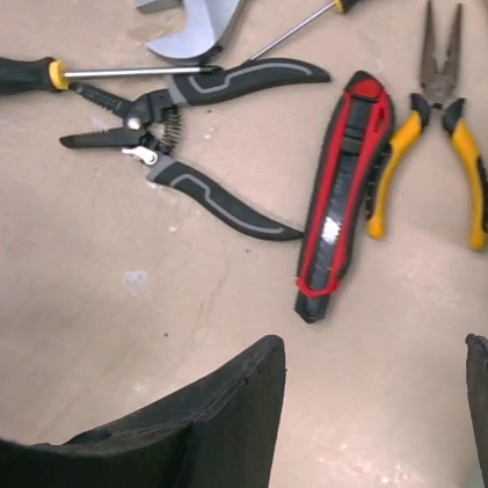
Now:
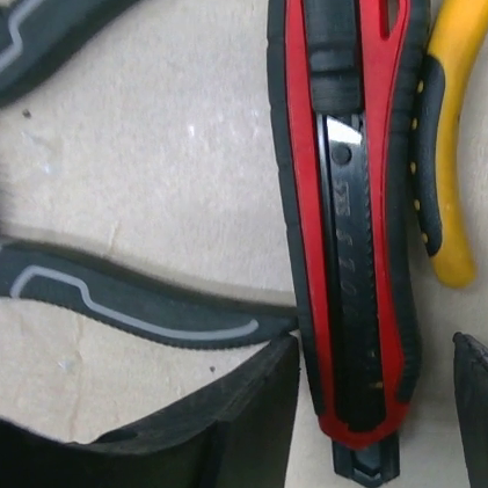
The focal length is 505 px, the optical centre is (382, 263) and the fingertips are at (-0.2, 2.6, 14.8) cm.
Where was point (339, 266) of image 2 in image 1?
[328, 213]
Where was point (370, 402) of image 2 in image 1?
[322, 276]
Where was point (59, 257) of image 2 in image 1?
[199, 175]
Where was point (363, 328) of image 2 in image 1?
[330, 243]
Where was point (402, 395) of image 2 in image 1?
[338, 276]
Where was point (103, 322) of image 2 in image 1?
[208, 210]
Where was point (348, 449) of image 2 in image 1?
[305, 297]
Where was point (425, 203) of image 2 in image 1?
[372, 198]
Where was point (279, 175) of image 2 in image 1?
[317, 170]
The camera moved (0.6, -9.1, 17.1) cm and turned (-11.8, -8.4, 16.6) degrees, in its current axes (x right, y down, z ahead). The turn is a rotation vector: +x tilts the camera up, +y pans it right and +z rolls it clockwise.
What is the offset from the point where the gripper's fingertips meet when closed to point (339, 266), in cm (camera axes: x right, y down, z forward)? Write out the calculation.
In image 1: (328, 213)
Lens distortion: small
Without the rotation = (328, 213) rotated by (11.8, 8.4, -16.6) degrees = (373, 114)
Disparity in y = 114 - 266 = -152 px
Pixels from centre = 114 - 263 = -149 px
Depth = (focal length · move down - pixels from centre · move ahead) / disparity = (505 · (-9.1) - (-149) · 17.1) / (-152) = (-4595.5 - (-2547.9)) / (-152) = -2047.6 / (-152) = 13.5 cm
Right of the camera = (x - centre x) · depth / focal length = (339 - 382) · 13.5 / 505 = -1.1 cm
Down from the camera = (y - centre y) · depth / focal length = (266 - 263) · 13.5 / 505 = 0.1 cm
Offset = (right, down, depth) - fingertips = (-1.1, 0.1, 13.5) - (-0.2, 2.6, 14.8) = (-0.9, -2.5, -1.3) cm
Between the fingers? no
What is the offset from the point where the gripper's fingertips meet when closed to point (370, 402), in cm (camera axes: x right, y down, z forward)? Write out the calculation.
In image 1: (322, 276)
Lens distortion: small
Without the rotation = (322, 276) rotated by (11.8, 8.4, -16.6) degrees = (386, 179)
Disparity in y = 179 - 402 = -223 px
Pixels from centre = 179 - 263 = -84 px
Depth = (focal length · move down - pixels from centre · move ahead) / disparity = (505 · (-9.1) - (-84) · 17.1) / (-223) = (-4595.5 - (-1436.4)) / (-223) = -3159.1 / (-223) = 14.2 cm
Right of the camera = (x - centre x) · depth / focal length = (370 - 382) · 14.2 / 505 = -0.3 cm
Down from the camera = (y - centre y) · depth / focal length = (402 - 263) · 14.2 / 505 = 3.9 cm
Offset = (right, down, depth) - fingertips = (-0.3, 3.9, 14.2) - (-0.2, 2.6, 14.8) = (-0.1, 1.3, -0.6) cm
Between the fingers? yes
